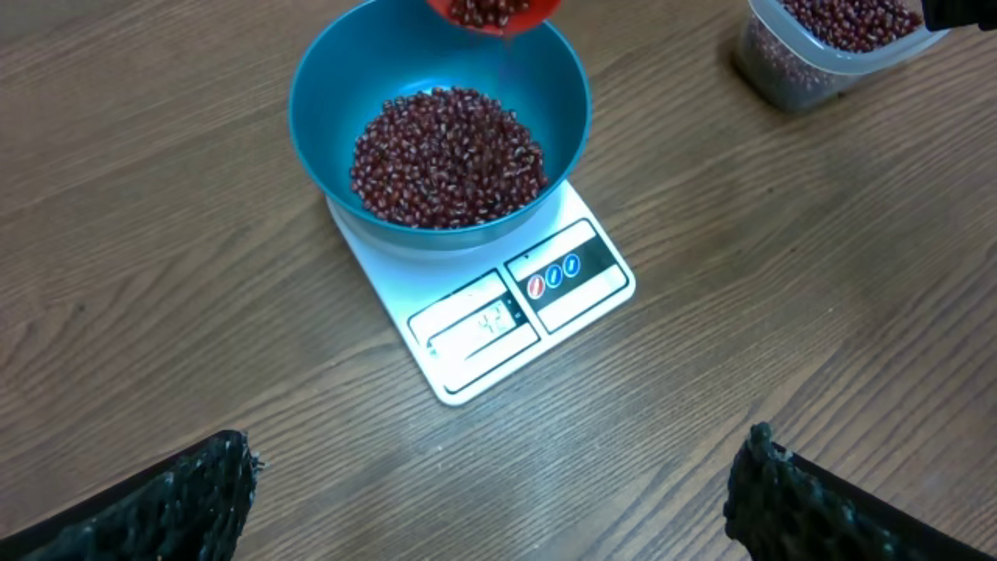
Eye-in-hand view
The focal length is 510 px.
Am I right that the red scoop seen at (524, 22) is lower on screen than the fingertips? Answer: no
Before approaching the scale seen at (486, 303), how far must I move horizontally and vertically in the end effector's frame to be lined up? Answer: left 9 mm; down 84 mm
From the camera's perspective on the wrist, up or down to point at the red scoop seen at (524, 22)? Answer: up
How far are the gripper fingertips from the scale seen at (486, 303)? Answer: 233 mm
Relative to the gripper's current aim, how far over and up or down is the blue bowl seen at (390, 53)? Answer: left 73 mm; up 61 mm
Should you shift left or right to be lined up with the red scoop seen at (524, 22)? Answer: right
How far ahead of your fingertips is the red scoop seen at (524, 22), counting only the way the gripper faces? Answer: 190 mm
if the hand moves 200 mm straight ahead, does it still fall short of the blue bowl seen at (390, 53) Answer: yes
